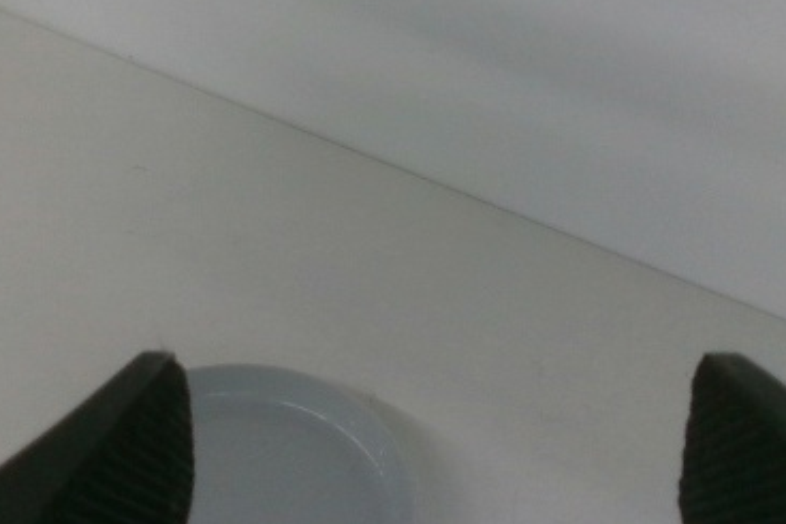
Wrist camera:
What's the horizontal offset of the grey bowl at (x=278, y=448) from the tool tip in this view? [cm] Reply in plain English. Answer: The side-to-side move that centers the gripper on the grey bowl at (x=278, y=448) is 7.1 cm left.
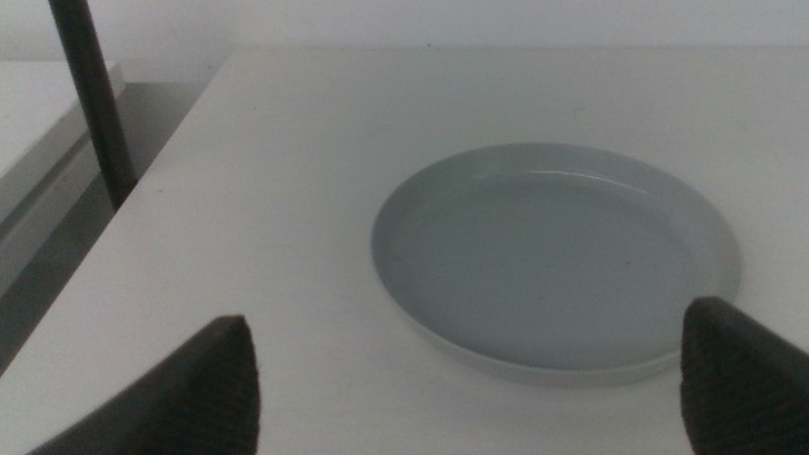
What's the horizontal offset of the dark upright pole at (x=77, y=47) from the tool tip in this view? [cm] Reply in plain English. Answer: The side-to-side move that centers the gripper on the dark upright pole at (x=77, y=47) is 21.1 cm left.
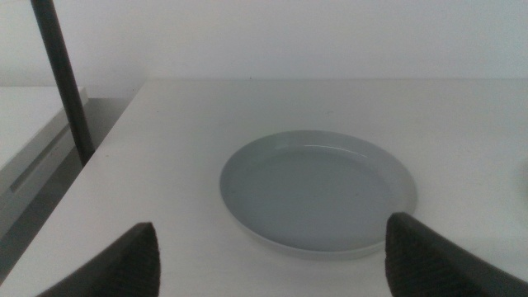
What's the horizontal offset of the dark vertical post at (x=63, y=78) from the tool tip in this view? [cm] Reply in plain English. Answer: The side-to-side move that centers the gripper on the dark vertical post at (x=63, y=78) is 21.1 cm left.
